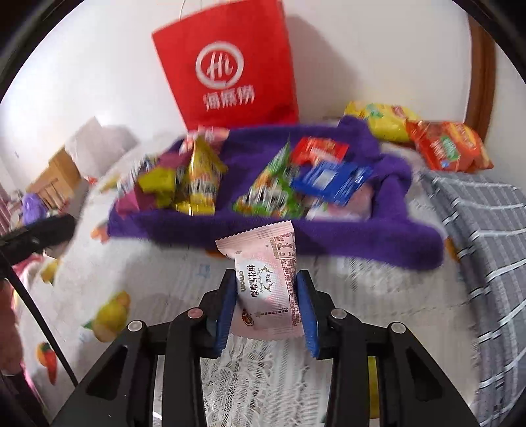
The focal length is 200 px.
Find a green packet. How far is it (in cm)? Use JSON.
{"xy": [271, 196], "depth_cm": 16.9}
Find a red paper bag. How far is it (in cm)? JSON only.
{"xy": [227, 61], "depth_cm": 24.6}
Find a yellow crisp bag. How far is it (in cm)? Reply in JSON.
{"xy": [386, 120], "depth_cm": 27.0}
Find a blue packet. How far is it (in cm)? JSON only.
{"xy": [333, 183], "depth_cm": 16.1}
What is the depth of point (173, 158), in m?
0.20
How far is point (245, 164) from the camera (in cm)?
28.3
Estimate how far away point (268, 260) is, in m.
0.12
